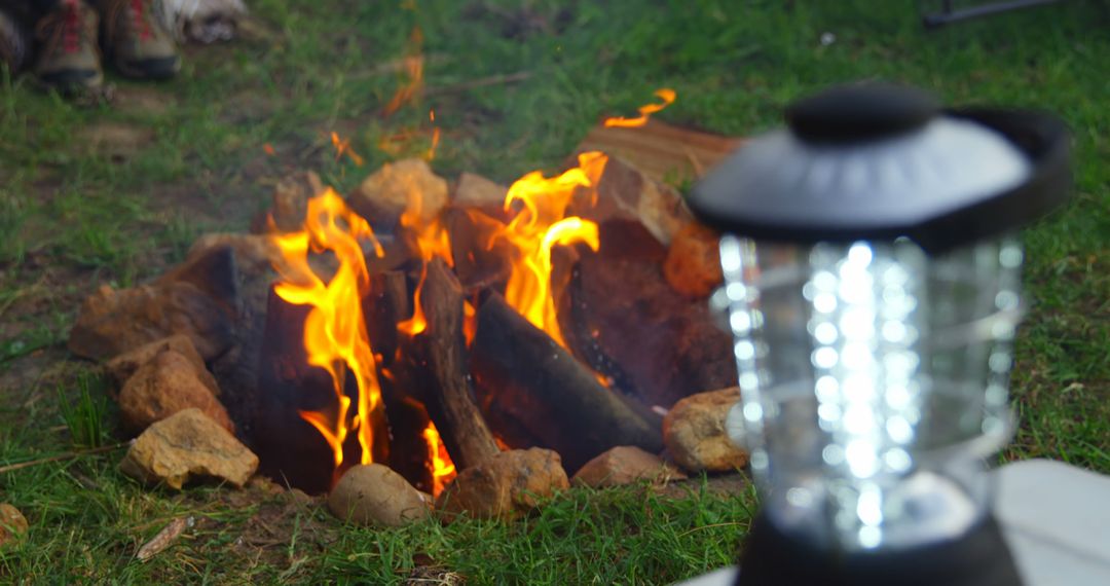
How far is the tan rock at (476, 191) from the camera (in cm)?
314.1
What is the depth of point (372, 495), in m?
2.318
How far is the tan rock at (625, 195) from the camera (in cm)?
311.7
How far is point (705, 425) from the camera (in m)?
2.443
